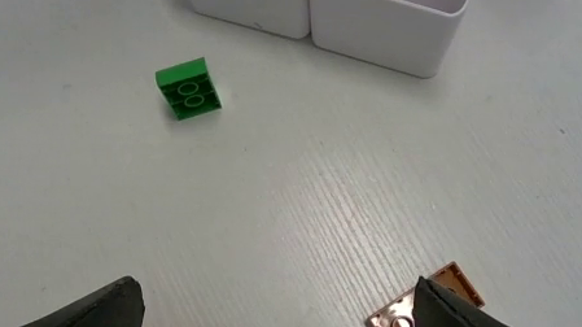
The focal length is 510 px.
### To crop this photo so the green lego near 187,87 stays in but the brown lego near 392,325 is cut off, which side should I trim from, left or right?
Right.

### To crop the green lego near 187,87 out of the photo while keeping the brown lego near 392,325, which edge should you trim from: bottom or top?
Top.

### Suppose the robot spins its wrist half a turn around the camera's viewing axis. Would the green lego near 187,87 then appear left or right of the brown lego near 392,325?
Right.

